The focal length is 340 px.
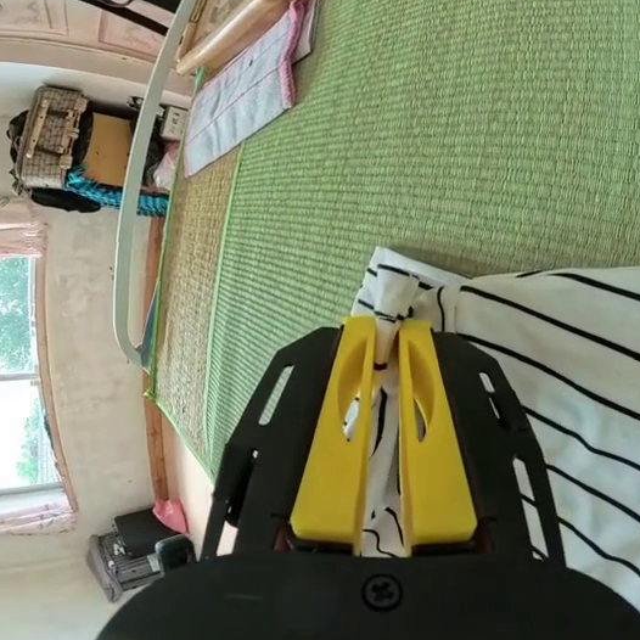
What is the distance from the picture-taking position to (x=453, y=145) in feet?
0.792

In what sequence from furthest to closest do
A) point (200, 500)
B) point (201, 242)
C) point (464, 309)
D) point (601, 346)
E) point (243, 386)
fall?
point (200, 500)
point (201, 242)
point (243, 386)
point (464, 309)
point (601, 346)

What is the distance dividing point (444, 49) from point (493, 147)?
123mm

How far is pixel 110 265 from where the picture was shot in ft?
9.492

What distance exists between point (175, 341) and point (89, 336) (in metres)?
2.947

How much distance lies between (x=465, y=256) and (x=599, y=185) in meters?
0.111

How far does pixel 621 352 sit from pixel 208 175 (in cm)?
70.7

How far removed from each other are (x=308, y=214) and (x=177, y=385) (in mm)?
568

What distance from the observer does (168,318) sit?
2.652 feet

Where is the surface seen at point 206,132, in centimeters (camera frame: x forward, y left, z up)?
(61.7, 24.2, 37.3)

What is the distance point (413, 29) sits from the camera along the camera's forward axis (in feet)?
0.864

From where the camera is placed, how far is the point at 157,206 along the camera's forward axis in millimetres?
2435

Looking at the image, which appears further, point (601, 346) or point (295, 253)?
point (295, 253)

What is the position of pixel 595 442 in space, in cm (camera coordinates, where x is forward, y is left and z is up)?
(14.5, -15.6, -7.2)

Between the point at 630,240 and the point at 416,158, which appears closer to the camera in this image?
the point at 630,240

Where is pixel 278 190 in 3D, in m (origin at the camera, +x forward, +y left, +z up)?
(0.439, 0.060, 0.172)

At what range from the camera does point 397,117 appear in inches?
11.24

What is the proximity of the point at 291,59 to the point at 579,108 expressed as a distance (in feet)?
1.343

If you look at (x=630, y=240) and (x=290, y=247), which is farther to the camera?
(x=290, y=247)

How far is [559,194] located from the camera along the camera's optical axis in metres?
0.179

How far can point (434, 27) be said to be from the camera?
0.244 m

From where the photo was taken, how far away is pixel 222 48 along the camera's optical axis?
522mm

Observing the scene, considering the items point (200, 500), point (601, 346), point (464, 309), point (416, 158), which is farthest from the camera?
point (200, 500)
